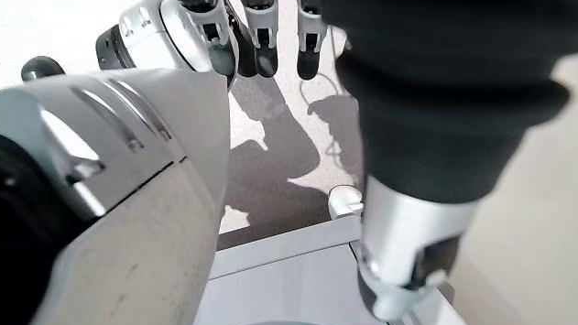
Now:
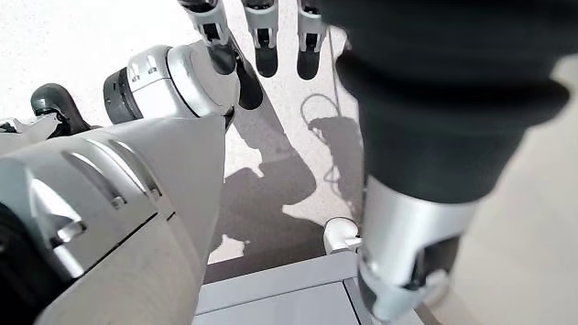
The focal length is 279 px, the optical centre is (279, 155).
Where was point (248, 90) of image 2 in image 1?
[247, 57]
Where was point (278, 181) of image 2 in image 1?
[280, 152]
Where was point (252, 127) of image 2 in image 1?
[252, 96]
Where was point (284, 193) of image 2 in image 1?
[287, 164]
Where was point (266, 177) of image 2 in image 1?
[269, 148]
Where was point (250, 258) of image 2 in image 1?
[256, 227]
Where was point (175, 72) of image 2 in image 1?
[170, 26]
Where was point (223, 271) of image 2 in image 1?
[231, 240]
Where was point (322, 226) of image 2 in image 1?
[326, 194]
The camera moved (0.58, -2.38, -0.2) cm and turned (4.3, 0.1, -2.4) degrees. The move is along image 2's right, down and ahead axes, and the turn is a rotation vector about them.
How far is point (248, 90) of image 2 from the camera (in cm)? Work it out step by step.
Same point in image 1: (247, 57)
Lens distortion: small
Corrected for the turn = (247, 57) rotated by (-4.3, -0.1, 2.4) degrees = (251, 79)
Parallax in y = 79 − 90 = -11 px
Pixels from centre = 79 − 155 = -76 px
Depth = (focal length × move down − pixels from centre × move ahead) / parallax = (279 × (-2.38) − (-76) × (-0.2)) / (-11) = (-664.02 − 15.2) / (-11) = -679.22 / (-11) = 61.7 cm
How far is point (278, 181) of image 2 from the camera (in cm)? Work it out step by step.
Same point in image 1: (280, 152)
Lens distortion: small
Corrected for the turn = (280, 152) rotated by (-4.3, -0.1, 2.4) degrees = (279, 173)
Parallax in y = 173 − 181 = -8 px, too small to triangulate
Depth by eye ≈ 70.8 cm
